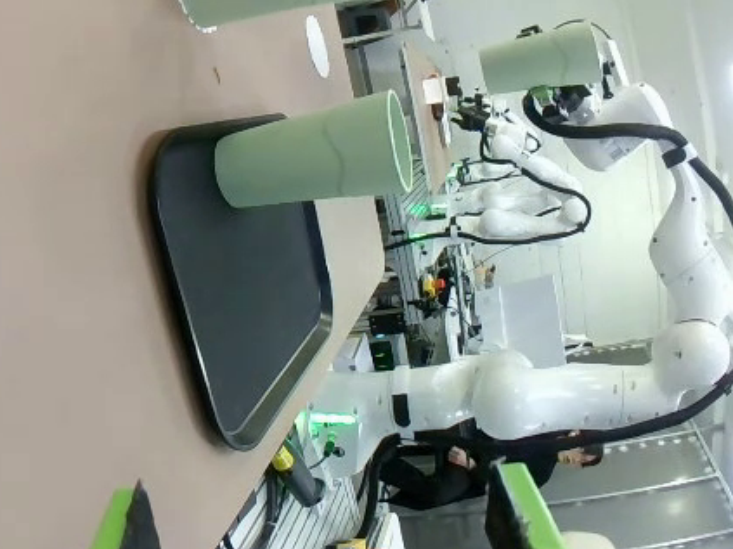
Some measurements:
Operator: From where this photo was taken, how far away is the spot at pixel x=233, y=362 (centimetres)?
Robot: 51 centimetres.
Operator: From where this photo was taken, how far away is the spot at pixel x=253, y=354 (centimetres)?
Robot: 55 centimetres.
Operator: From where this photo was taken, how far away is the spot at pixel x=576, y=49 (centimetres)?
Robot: 76 centimetres.
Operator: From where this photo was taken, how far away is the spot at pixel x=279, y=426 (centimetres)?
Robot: 59 centimetres.
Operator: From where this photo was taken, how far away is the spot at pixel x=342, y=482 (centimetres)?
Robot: 119 centimetres.
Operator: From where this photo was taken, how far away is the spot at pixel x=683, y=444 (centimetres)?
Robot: 421 centimetres.
